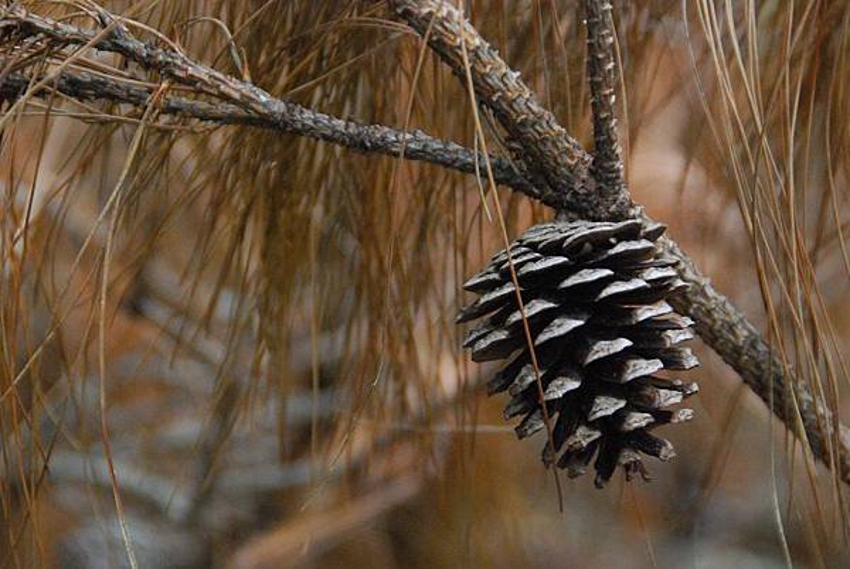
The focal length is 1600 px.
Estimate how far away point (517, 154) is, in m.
0.51
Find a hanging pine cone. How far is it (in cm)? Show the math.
Position in the image: (585, 341)
Edges: (554, 222), (628, 477)
Span in pixels = sqrt((628 - 554)^2 + (477 - 222)^2) = 266 px
Physical span ≈ 8.0 cm
Distance = focal length * physical span / span in pixels = 1600 * 8.0 / 266 = 48.1 cm
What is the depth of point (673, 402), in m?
0.47
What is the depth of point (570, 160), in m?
0.49
